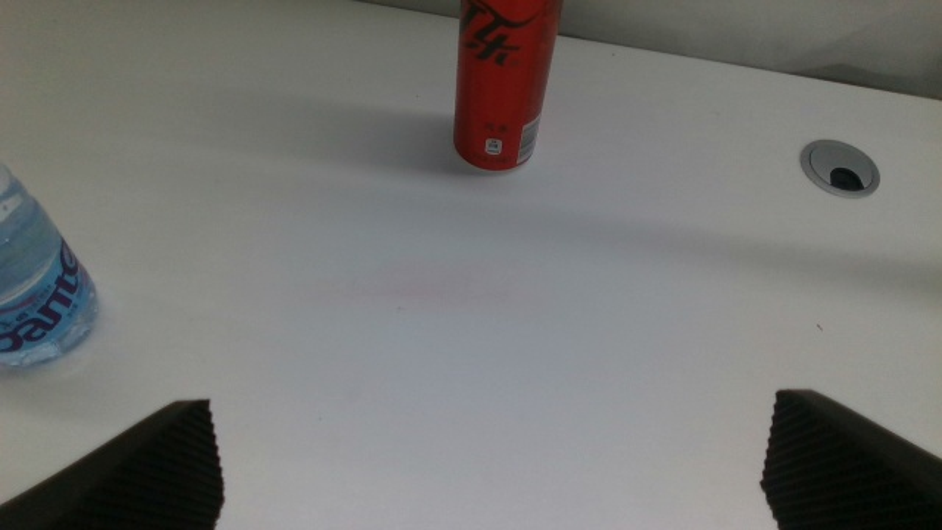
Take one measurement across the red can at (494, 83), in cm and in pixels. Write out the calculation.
Actual span ~ 5.2 cm
Opposite edges: (458, 81), (545, 86)
Span in the image = sqrt((545 - 458)**2 + (86 - 81)**2) = 87 px
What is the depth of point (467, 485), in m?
0.333
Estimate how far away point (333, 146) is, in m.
0.462
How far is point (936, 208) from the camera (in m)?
0.473
